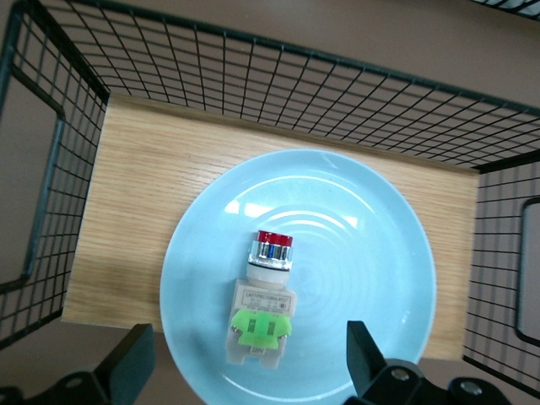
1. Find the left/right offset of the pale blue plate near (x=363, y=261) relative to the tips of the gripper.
Right by 75mm.
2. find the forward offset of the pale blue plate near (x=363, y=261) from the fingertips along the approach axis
Roughly 70mm.
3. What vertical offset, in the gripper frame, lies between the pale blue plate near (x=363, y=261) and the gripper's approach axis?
Up by 16mm.
